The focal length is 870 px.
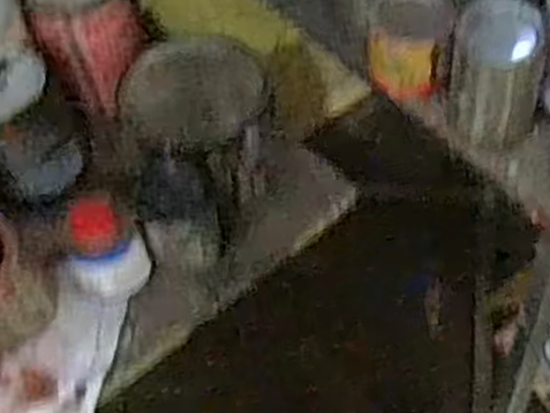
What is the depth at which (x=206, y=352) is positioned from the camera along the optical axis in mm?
1503

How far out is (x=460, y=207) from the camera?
152.4 cm

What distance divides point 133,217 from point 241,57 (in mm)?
192

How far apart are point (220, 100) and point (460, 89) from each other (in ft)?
0.944

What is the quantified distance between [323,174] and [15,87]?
12.32 inches

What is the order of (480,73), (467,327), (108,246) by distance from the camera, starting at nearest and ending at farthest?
(480,73) → (108,246) → (467,327)

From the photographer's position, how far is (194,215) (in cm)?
89.4

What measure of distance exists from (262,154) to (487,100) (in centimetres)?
30.2

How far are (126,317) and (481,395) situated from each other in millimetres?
799

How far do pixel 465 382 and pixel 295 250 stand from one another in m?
0.661

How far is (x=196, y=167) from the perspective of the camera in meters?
0.888

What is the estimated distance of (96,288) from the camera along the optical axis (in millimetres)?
870

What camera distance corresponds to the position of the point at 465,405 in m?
1.462

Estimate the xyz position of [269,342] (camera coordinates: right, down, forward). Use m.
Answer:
(-0.007, 0.233, 1.516)

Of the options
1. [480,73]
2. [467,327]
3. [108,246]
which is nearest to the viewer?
[480,73]

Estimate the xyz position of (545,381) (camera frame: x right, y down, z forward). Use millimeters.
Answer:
(400, 260, 1238)

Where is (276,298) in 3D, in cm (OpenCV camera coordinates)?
(0.5, 16.0, 153.3)

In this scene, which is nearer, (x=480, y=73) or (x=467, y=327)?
(x=480, y=73)

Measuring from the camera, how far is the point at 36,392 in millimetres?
858

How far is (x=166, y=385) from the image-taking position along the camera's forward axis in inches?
58.48

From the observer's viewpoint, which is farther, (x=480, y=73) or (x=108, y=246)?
(x=108, y=246)

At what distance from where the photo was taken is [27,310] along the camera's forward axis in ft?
2.767
